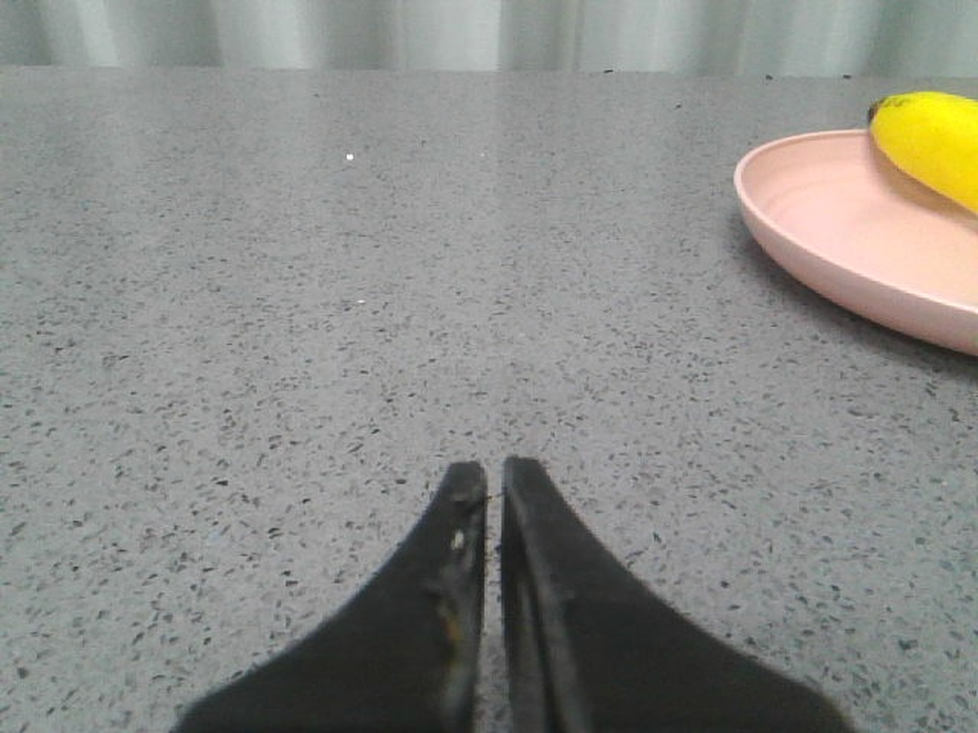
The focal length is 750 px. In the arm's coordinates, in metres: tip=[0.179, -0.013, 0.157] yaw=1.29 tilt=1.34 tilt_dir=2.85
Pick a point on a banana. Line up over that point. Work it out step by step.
Banana: pixel (925, 130)
Spot straight below the gripper: (468, 727)
Gap right in the picture ≈ 0.197 m
Gap up in the picture ≈ 0.252 m
Picture right, in the arm's axes = (cos(yaw), sin(yaw)) = (cos(1.29), sin(1.29)) = (0.277, 0.961)
Picture up, in the arm's axes = (-sin(yaw), cos(yaw)) = (-0.961, 0.277)
Move = gap right * picture right + gap up * picture up = 0.197 * (0.277, 0.961) + 0.252 * (-0.961, 0.277) = (-0.188, 0.259) m
Goal = tip + move = (0.179, -0.013) + (-0.188, 0.259) = (-0.009, 0.246) m
Length of the move = sqrt((-0.188)^2 + 0.259^2) = 0.320 m
Lined up before the move (within 0.02 m)? 0.320 >= 0.02, so no
